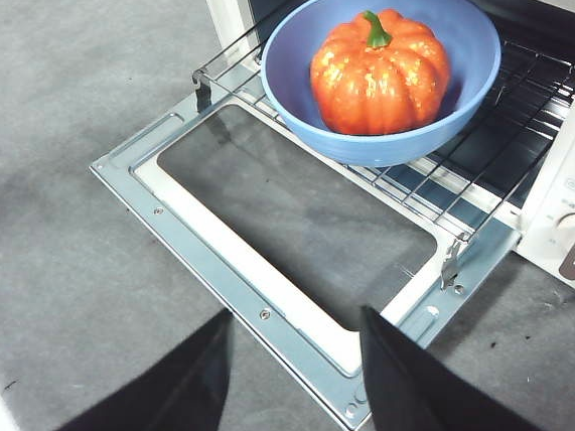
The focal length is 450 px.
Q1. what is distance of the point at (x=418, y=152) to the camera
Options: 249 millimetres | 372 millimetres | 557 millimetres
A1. 249 millimetres

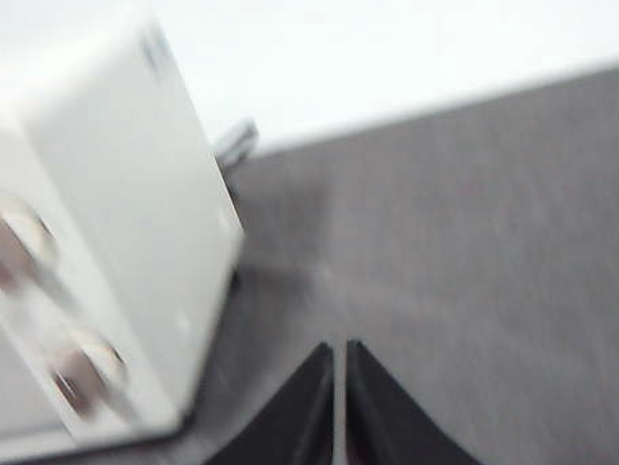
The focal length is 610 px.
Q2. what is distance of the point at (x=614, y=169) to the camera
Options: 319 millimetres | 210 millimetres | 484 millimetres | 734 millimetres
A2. 484 millimetres

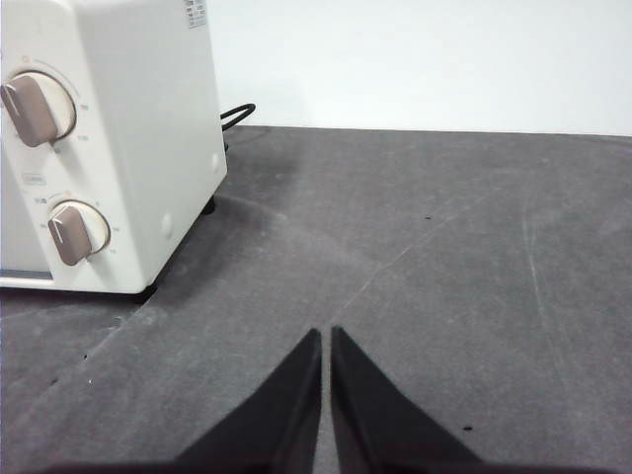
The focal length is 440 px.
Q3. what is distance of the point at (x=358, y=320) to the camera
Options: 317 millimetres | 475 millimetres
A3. 317 millimetres

